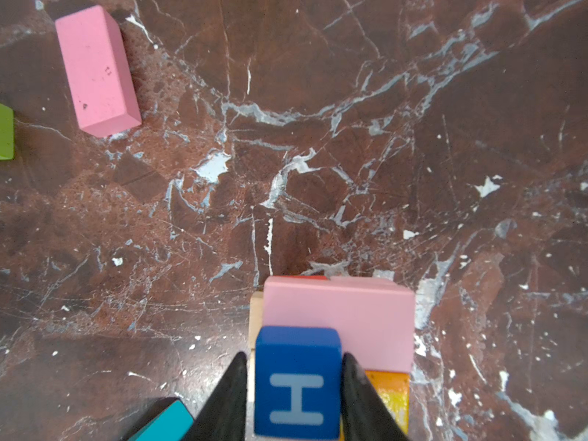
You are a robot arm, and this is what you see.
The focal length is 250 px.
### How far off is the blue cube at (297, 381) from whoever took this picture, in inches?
roughly 3.3 in

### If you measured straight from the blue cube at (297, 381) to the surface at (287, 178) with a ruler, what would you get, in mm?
roughly 97 mm

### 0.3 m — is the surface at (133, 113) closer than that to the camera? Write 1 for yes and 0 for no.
1

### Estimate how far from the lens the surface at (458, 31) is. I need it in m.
roughly 0.145 m

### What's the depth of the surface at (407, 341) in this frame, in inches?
roughly 3.8 in

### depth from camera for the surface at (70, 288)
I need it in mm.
roughly 150 mm

